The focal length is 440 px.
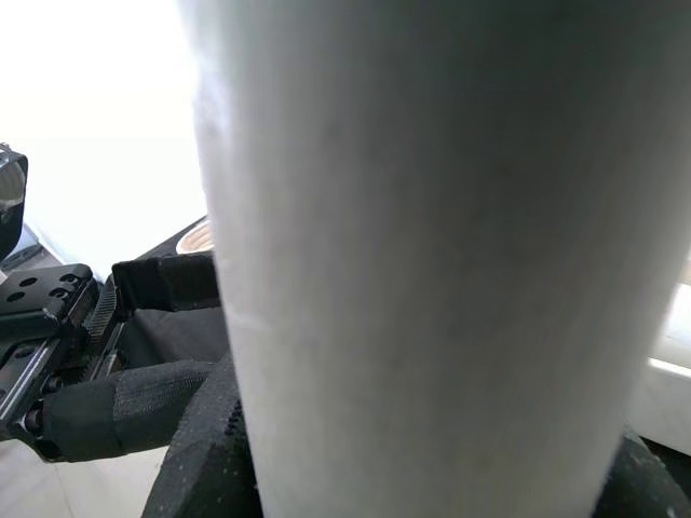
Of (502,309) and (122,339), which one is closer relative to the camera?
(502,309)

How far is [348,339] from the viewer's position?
5.2 centimetres

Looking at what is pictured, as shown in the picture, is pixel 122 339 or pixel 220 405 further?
pixel 122 339

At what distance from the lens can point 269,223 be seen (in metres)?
0.05

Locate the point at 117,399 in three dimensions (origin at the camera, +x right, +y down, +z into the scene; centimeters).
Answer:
(-6.8, 4.3, 13.2)

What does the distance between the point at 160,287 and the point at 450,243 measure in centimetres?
16.7

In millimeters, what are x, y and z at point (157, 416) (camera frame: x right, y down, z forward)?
(-56, 47, 130)

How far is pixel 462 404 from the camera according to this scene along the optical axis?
54 millimetres

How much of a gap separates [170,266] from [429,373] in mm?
155

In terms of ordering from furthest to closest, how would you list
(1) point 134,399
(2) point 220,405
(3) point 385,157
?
(1) point 134,399 > (2) point 220,405 > (3) point 385,157

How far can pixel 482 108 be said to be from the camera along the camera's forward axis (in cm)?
4.0

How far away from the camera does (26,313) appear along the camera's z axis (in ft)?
0.47

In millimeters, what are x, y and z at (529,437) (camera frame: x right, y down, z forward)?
(23, 23, 56)

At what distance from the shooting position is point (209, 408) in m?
0.07

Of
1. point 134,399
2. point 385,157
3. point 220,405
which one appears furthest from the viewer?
point 134,399

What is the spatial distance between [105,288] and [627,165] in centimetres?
18.9

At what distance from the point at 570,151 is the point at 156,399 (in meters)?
0.13

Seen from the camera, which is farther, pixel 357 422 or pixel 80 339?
pixel 80 339

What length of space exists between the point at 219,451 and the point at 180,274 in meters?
0.13

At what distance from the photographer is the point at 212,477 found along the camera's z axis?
2.46 inches

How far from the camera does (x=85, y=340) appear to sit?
155mm

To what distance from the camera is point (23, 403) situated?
12.8 centimetres
